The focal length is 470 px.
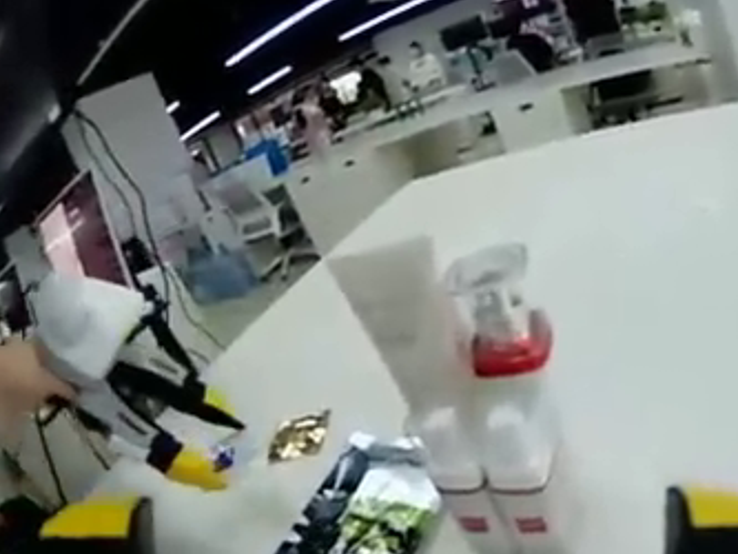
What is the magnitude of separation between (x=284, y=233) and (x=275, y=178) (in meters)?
0.448

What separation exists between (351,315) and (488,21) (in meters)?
4.806

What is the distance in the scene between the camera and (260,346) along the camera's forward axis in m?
0.697

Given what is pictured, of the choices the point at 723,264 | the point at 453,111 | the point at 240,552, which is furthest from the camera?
the point at 453,111

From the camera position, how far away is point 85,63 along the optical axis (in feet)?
11.382

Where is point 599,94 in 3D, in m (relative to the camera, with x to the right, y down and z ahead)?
(1.525, -1.254, 2.684)

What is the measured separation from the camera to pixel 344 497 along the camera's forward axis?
330mm

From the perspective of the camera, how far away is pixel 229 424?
383mm

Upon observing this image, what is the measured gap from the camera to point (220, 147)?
17.581 feet

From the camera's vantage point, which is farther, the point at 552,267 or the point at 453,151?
the point at 453,151

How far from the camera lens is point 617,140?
33.51 inches

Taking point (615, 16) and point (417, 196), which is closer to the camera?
point (417, 196)

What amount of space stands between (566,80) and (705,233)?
7.602ft

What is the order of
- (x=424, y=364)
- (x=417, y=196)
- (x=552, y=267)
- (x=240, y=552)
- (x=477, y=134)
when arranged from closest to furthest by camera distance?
(x=424, y=364)
(x=240, y=552)
(x=552, y=267)
(x=417, y=196)
(x=477, y=134)

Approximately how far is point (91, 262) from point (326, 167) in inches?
93.16

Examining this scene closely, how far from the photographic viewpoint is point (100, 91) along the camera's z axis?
13.253 ft

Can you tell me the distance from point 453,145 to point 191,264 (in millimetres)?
2480

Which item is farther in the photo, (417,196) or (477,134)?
(477,134)

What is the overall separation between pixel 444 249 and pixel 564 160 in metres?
0.384

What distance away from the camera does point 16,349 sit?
0.284 m

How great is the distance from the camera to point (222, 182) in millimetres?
3688

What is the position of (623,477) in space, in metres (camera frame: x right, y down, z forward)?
(0.154, 0.124, 0.235)

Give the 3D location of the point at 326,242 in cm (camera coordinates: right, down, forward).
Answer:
(-29.2, -23.8, 320.8)
